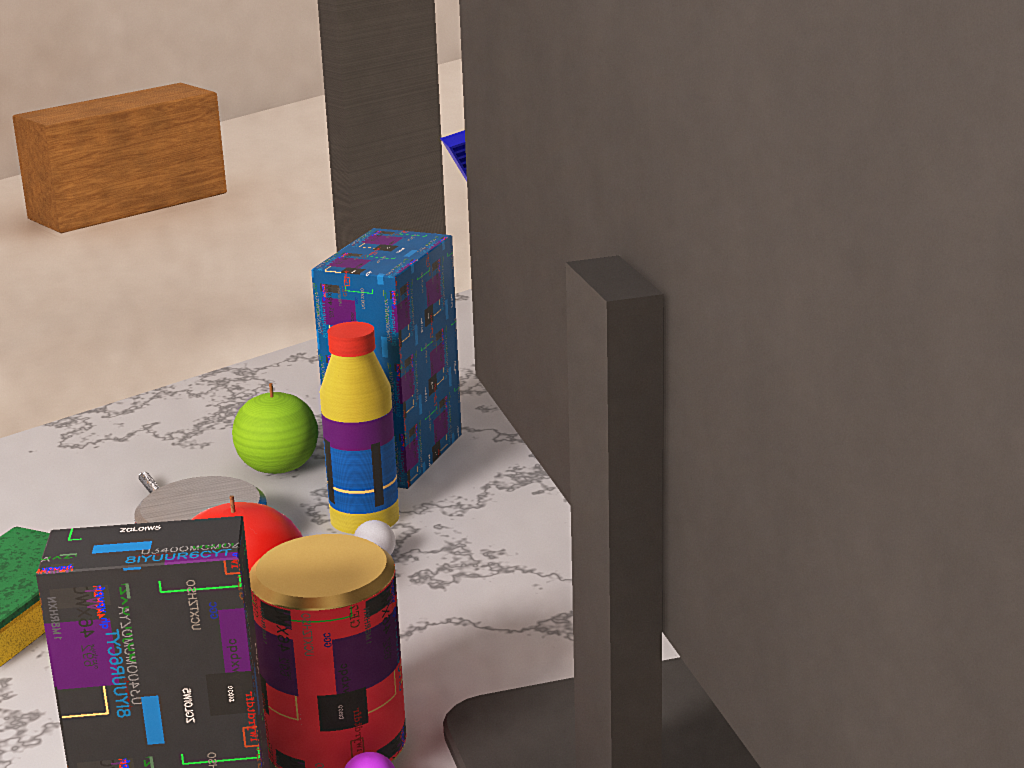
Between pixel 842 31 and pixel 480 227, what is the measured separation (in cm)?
49.2

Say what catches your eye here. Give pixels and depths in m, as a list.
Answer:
- bottle (358,431): 1.074 m

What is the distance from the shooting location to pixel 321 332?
1.140 m

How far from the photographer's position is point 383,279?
1.106 metres

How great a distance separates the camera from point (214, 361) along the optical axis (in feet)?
9.942

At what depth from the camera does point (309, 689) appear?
2.705 ft

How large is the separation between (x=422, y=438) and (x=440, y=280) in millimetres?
113

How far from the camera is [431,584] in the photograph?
103.8 cm

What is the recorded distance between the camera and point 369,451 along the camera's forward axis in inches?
42.57

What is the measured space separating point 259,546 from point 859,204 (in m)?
0.524

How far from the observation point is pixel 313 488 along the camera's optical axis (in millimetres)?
1169

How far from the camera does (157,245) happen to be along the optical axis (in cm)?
368.6

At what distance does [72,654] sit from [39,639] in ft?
0.861

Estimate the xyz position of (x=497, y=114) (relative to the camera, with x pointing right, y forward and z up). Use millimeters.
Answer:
(-8, 914, 148)

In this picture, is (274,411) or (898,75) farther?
(274,411)

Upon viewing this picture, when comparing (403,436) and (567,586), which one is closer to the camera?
(567,586)

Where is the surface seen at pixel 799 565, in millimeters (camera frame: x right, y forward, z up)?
(104, 598, -65)

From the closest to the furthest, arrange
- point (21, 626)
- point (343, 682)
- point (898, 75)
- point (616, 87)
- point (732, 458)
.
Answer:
point (898, 75) → point (732, 458) → point (616, 87) → point (343, 682) → point (21, 626)
